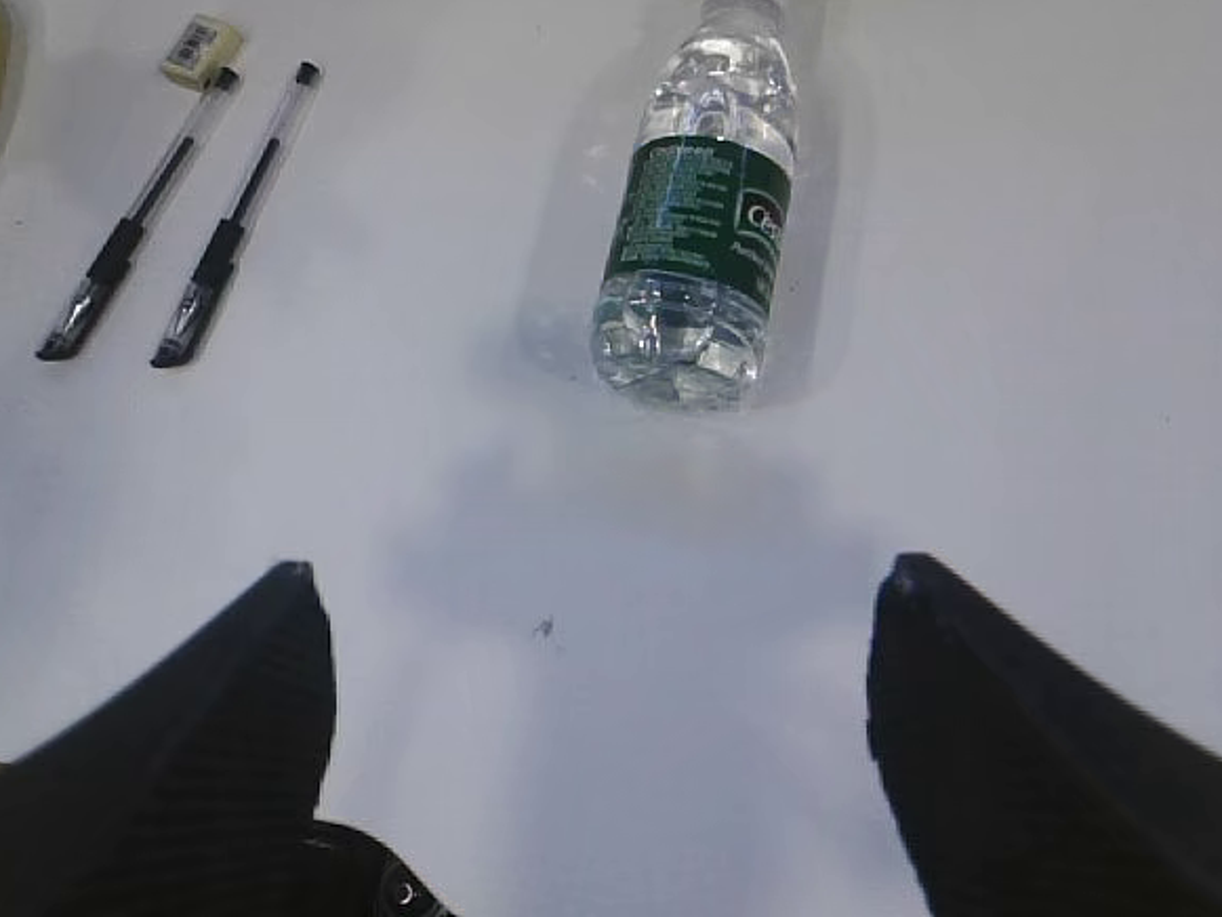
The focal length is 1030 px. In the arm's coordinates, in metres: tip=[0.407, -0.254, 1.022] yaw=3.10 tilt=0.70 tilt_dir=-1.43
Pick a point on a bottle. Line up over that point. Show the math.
Bottle: at (701, 226)
Going straight down, the gripper lands at: (688, 630)
Gap right in the picture ≈ 0.011 m
Gap up in the picture ≈ 0.131 m
Picture right, in the arm's axes = (cos(yaw), sin(yaw)) = (cos(3.10), sin(3.10)) = (-0.999, 0.042)
Picture up, in the arm's axes = (-sin(yaw), cos(yaw)) = (-0.042, -0.999)
Move = gap right · picture right + gap up · picture up = 0.011 · (-0.999, 0.042) + 0.131 · (-0.042, -0.999) = (-0.016, -0.130) m
New position = tip + move = (0.407, -0.254) + (-0.016, -0.130) = (0.391, -0.384) m
Distance to move = √((-0.016)² + (-0.130)²) = 0.131 m
Lined up before the move (within 0.02 m)? 0.131 ≥ 0.02, so no
